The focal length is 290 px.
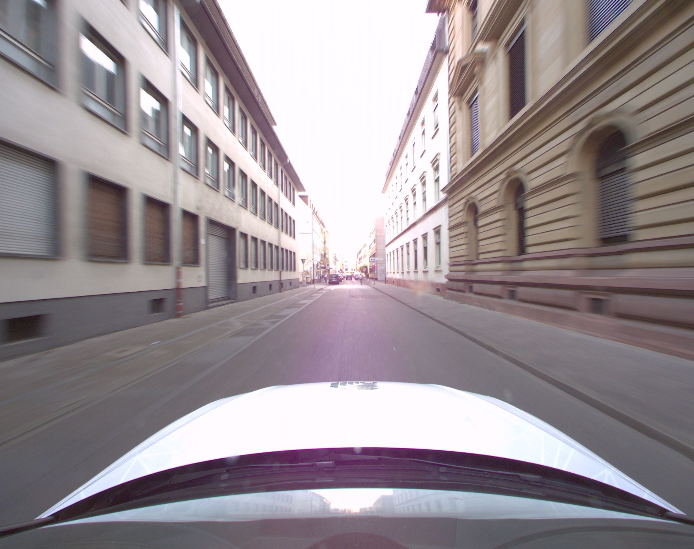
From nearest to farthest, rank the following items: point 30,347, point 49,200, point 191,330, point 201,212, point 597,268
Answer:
1. point 30,347
2. point 49,200
3. point 597,268
4. point 191,330
5. point 201,212

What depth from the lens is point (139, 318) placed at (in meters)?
8.27

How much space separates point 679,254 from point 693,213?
2.12 ft

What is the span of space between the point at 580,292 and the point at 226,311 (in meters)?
12.2

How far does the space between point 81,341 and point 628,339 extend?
36.9 feet

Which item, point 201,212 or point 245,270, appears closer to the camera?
point 201,212

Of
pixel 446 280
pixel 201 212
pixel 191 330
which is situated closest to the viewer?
pixel 191 330

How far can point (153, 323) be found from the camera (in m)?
8.85

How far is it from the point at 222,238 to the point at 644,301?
15274 millimetres

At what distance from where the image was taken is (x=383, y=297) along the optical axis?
20.2 m

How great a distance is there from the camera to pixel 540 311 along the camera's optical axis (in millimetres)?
7781

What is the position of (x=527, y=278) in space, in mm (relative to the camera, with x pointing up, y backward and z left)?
(-109, -8406, -5295)

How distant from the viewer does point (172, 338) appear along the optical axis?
7.31 meters

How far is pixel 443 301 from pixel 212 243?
37.4 ft

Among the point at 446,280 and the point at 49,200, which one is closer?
the point at 49,200

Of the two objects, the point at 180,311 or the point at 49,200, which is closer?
the point at 49,200

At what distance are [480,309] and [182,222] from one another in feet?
37.8

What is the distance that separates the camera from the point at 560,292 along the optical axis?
7.12 metres

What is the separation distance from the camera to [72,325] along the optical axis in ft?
20.7

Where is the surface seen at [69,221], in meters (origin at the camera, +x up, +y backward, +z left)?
(1.12, -6.27, 5.99)

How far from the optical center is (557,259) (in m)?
7.39

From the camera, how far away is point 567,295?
22.6ft

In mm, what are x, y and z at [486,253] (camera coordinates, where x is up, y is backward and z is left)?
(826, -11366, -5569)
